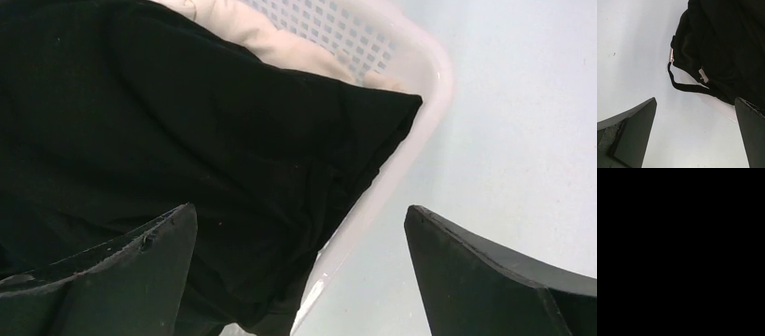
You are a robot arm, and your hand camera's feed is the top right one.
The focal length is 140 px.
- Is the small white tag @ x=703, y=75 to the gripper's left or to its right?
= right
- How far in front of the end effector tip, along its axis, is the black t-shirt @ x=751, y=45 (inches)?
= 3.1
- What's the remaining forward stroke to the small white tag @ x=703, y=75 (inches)?
= 3.0
- How much left-right adjustment before the fingers are lined up with the black t-shirt @ x=751, y=45 (inches)?
= right 3.1
